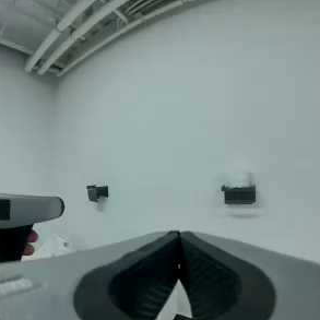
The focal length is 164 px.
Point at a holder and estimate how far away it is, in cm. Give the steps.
Position in the image: (238, 195)
Edge pixels: (224, 195), (256, 195)
Size in the image = 256 - 224 = 32 px
True size: about 16.6 cm
Distance = focal length * true size / size in the image = 164 * 16.6 / 32 = 85.1 cm
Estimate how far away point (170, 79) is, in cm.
112.4
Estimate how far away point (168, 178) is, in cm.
106.5
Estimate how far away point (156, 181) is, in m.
1.10
